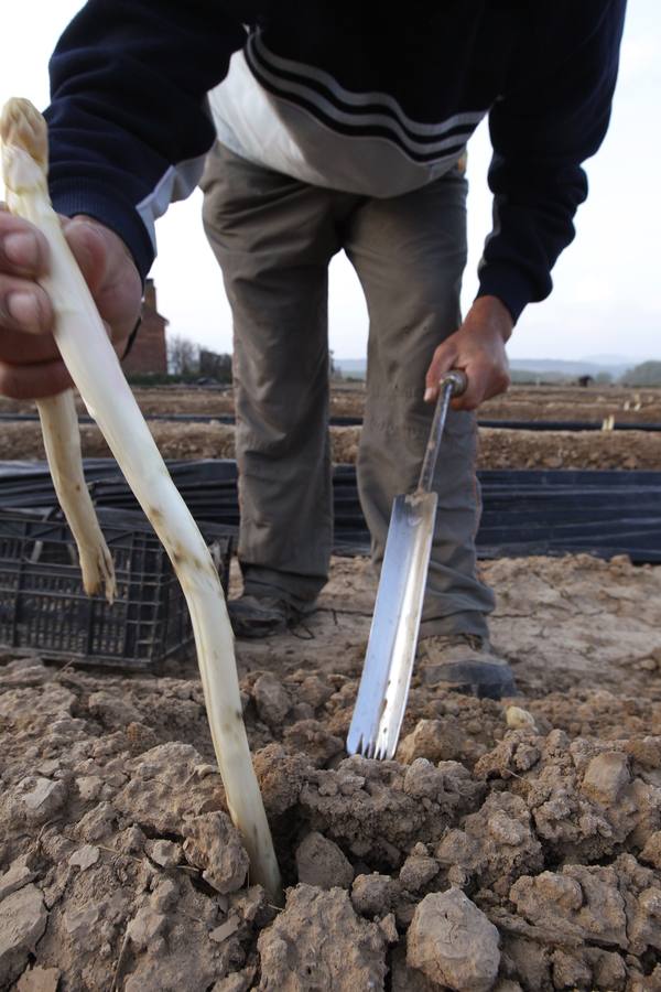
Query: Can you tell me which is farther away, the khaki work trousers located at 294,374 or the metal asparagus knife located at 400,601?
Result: the khaki work trousers
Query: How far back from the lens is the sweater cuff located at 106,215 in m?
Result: 0.91 metres
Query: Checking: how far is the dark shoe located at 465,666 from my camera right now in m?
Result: 1.30 metres
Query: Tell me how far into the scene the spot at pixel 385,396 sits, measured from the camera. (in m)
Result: 1.48 metres
